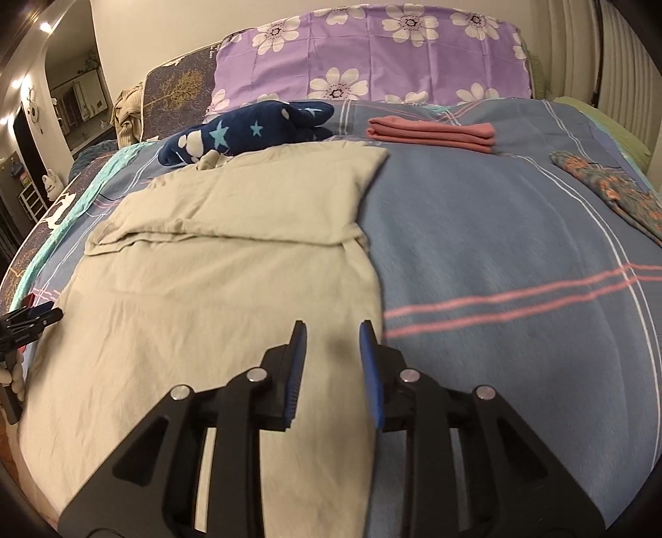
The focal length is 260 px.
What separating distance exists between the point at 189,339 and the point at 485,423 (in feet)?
0.55

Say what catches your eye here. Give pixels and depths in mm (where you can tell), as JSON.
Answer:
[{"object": "navy plush toy", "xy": [248, 128], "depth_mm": 367}, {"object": "patterned cloth", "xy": [612, 186]}, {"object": "purple flowered pillow", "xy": [372, 54], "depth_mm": 751}, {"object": "folded pink cloth", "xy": [435, 133], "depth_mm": 311}]

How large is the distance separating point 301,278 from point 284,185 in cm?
13.6

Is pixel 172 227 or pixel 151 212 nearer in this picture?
pixel 172 227

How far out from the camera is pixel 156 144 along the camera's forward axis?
2.169ft

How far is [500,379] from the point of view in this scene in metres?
0.11

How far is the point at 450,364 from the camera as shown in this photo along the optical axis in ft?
0.40

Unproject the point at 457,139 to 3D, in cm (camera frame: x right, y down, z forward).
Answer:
(18.1, -17.7, 30.2)

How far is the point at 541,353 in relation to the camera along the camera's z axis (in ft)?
0.35

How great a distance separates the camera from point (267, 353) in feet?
0.31

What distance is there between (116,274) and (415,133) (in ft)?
1.41

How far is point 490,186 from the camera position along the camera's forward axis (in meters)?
0.22

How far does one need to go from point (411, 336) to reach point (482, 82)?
1114 millimetres

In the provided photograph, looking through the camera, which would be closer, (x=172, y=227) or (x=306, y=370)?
(x=306, y=370)

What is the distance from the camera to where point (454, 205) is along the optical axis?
0.20 meters

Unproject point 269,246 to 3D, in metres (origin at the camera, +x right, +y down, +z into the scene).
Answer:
(-0.049, -0.012, 0.197)

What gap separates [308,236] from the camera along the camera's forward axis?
0.19m

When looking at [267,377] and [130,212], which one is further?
[130,212]
